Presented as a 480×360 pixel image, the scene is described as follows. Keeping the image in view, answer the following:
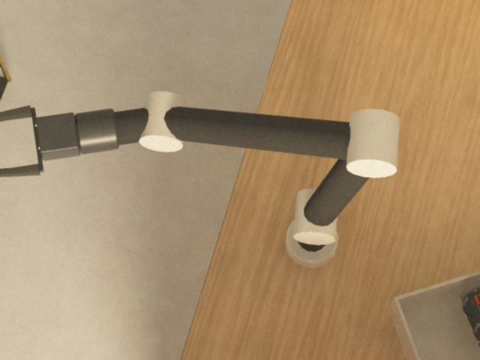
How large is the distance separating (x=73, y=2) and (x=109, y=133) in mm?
1233

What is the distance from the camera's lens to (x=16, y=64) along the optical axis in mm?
2877

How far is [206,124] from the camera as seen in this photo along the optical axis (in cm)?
172.6

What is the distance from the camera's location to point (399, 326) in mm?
1938

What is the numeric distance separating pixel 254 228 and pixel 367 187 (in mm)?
203

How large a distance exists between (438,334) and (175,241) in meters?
0.900

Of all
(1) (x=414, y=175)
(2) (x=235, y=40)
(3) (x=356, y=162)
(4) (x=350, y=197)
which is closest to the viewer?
(3) (x=356, y=162)

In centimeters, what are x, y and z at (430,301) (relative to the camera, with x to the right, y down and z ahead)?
(30.7, 19.7, 198.4)

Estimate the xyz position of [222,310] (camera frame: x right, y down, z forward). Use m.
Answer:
(-0.028, 0.210, 1.982)

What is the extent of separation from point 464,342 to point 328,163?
370 mm

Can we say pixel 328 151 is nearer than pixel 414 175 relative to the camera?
Yes

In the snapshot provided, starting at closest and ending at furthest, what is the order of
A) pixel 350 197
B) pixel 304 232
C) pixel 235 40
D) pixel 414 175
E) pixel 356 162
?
pixel 356 162, pixel 350 197, pixel 304 232, pixel 414 175, pixel 235 40

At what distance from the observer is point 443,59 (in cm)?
213.3

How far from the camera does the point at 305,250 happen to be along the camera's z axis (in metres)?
1.979

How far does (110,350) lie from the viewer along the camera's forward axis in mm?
2647

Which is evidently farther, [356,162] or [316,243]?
[316,243]

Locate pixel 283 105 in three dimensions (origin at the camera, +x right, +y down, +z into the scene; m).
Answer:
(0.075, -0.128, 2.104)

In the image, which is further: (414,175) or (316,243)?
(414,175)

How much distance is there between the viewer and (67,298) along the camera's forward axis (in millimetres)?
2686

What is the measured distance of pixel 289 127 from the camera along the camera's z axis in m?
1.638

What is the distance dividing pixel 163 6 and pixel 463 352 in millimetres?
1307

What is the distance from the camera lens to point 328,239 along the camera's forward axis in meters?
1.873

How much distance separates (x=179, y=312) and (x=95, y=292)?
0.623ft
